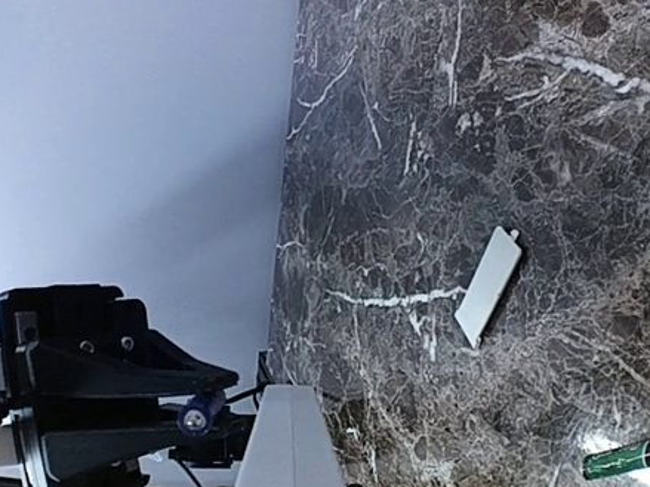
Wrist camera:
Compute the norm of the vector from the spot at pixel [635, 59] to the spot at pixel [373, 22]. Report lengths in centimeters. No need to be exact. approx. 31 centimetres
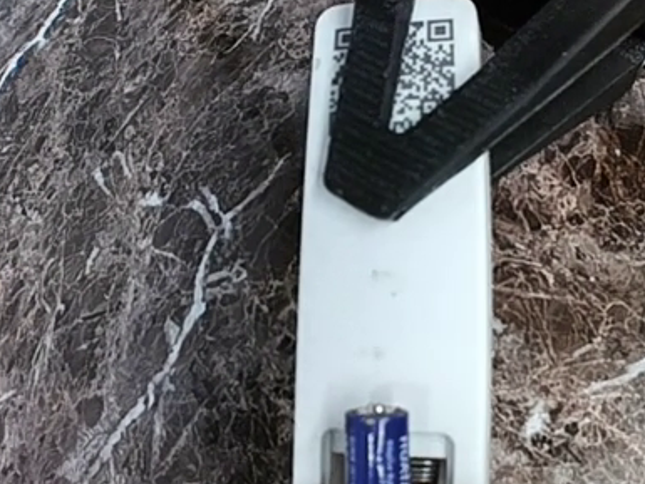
Compute the norm of the vector from the spot at pixel [607, 302] to the spot at pixel [36, 148]. Report lengths in centimeters. No need to be exact. approx. 34 centimetres
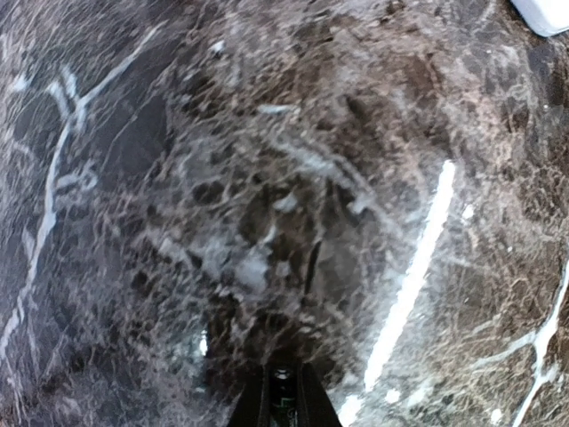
Compute the norm of the vector from the spot at pixel [134, 412] to the spot at pixel [115, 393]. Report lengths in centimeters. No need to be exact. approx. 1 centimetre
